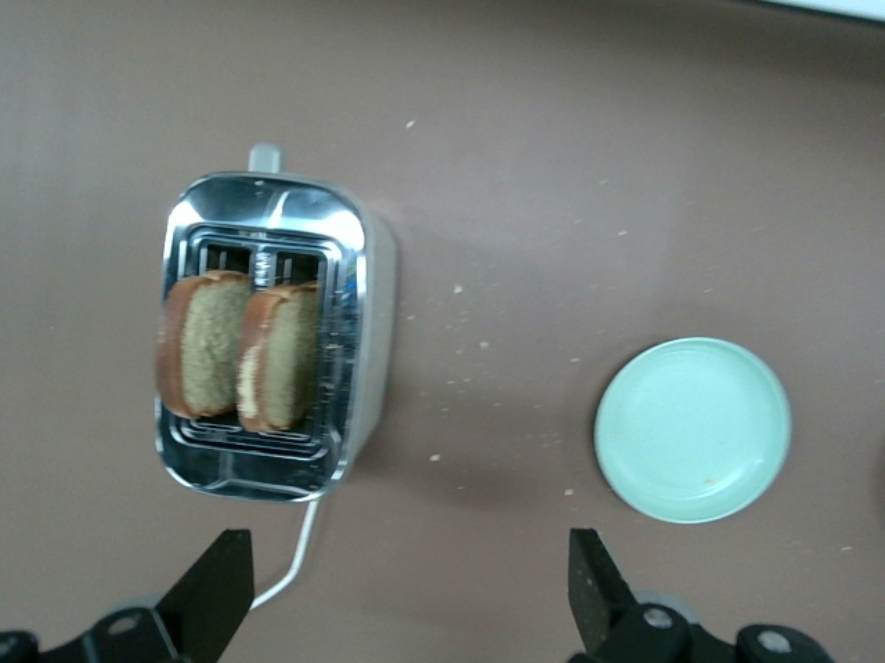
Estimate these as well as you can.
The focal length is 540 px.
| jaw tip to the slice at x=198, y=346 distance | 0.266m |
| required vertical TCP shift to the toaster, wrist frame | Up: 0.122m |
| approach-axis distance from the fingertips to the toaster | 0.233m |
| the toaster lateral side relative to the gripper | Left |
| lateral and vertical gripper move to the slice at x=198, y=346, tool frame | Left: 0.162m, then up: 0.038m |
